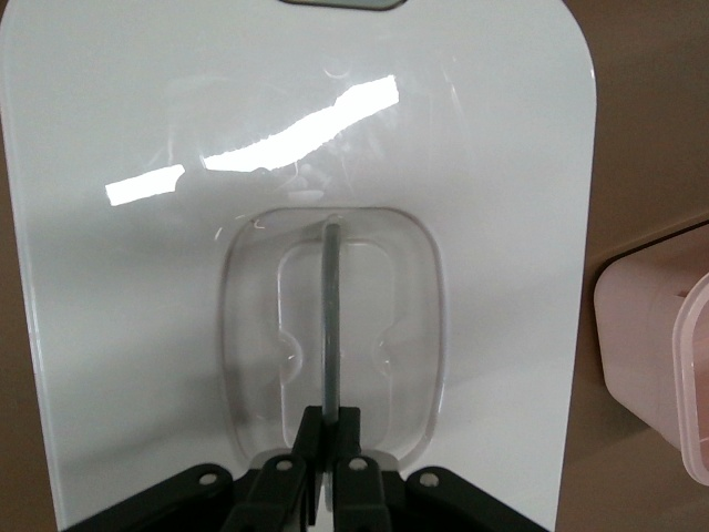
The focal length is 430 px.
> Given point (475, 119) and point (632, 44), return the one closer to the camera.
Point (475, 119)
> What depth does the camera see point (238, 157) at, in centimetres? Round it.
16 centimeters
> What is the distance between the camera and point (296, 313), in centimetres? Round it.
18 centimeters
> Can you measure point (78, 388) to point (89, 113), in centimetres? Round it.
10 centimeters
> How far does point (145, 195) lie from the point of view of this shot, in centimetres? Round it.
16 centimeters
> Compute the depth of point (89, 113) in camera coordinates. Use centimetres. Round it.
15 centimeters
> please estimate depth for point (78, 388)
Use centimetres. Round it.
17 centimeters
